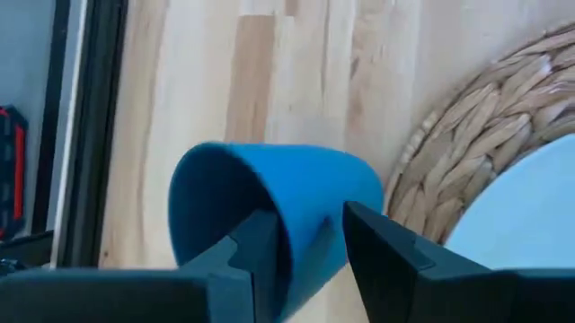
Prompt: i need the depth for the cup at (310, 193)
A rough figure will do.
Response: 0.11 meters

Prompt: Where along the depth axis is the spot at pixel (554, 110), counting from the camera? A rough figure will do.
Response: 0.18 meters

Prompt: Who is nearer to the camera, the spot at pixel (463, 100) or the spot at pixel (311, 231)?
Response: The spot at pixel (311, 231)

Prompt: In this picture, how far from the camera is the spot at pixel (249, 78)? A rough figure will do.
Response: 0.22 meters

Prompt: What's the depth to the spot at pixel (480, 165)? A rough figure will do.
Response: 0.18 meters

